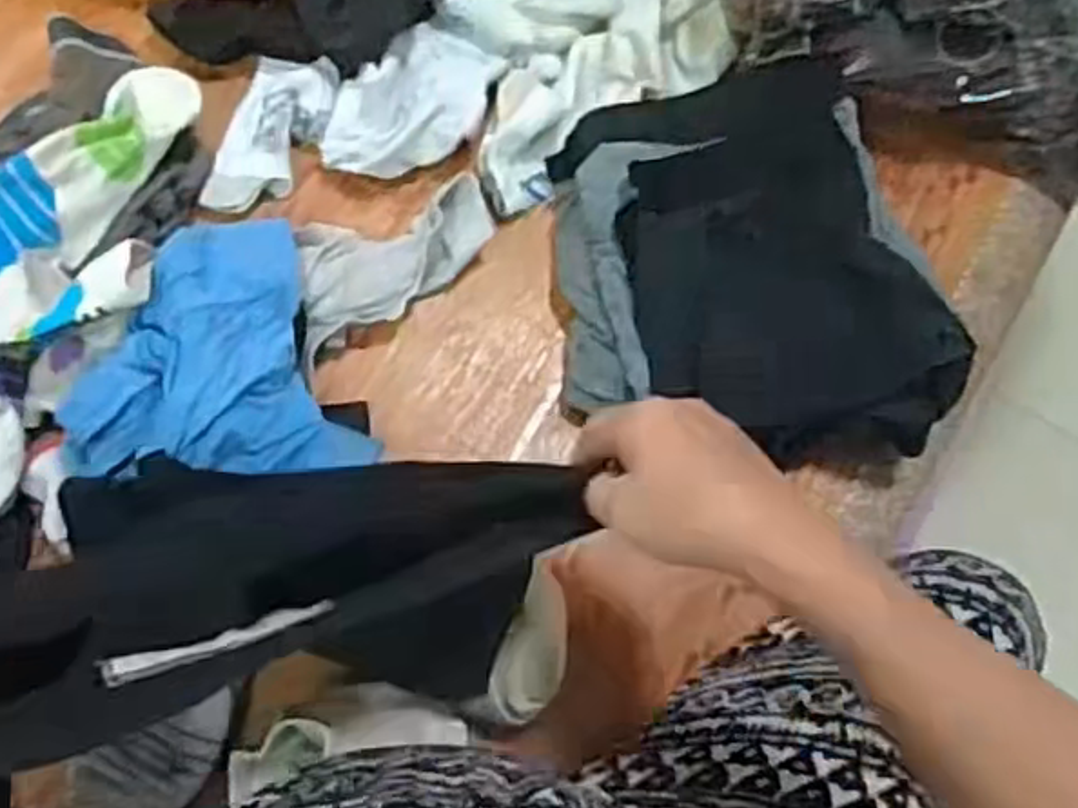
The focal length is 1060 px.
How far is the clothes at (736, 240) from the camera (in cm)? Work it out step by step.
Endpoints: (564, 344), (974, 344)
True size ≈ 26.9 cm
Size in pixels = 974 - 564 = 410 px
Distance from the camera = focal length × true size / size in pixels = 1060 × 26.9 / 410 = 69.5 cm
